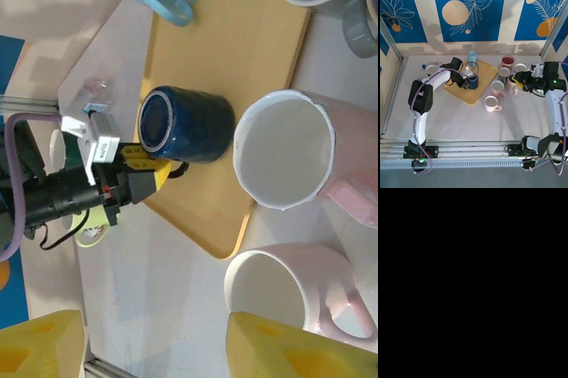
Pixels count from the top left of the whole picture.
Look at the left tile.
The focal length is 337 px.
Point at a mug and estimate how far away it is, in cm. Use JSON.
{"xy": [191, 124], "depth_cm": 37.2}
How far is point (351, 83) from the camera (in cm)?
29.5
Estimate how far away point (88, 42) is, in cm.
73.0
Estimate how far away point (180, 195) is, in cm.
50.4
